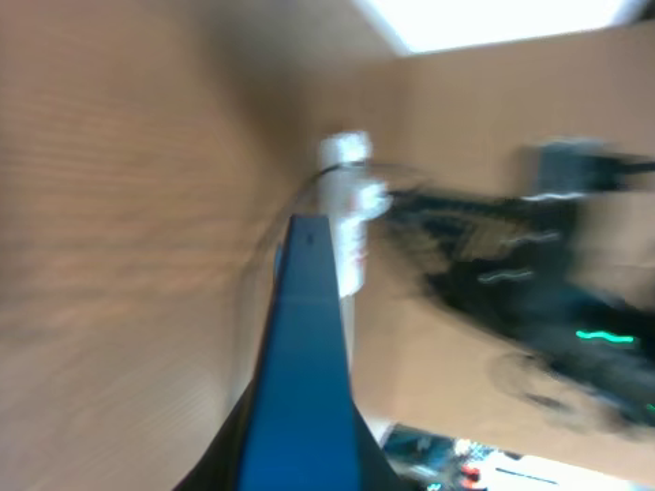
What depth would a depth sensor at the camera report for the surface at x=605, y=41? Use millimeters. Answer in JSON. Answer: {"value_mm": 783}
The surface at x=25, y=236 or the surface at x=274, y=232, farther from camera? Answer in JSON. Answer: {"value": "surface at x=274, y=232"}
The surface at x=478, y=360 is it farther from camera than the surface at x=381, y=456? Answer in JSON. Answer: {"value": true}
depth from camera for the surface at x=40, y=243
Use millimeters. Answer in JSON. Answer: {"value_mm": 219}
depth of the surface at x=32, y=427
Use millimeters. Answer in JSON. Answer: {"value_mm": 220}
Compute the norm of the vector from the surface at x=381, y=456 to the surface at x=40, y=243. Use millimeters. Answer in JSON. Answer: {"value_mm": 223}
Let me check the distance from the surface at x=274, y=232 to the surface at x=478, y=360. Use millimeters. Answer in JSON. Answer: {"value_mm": 659}
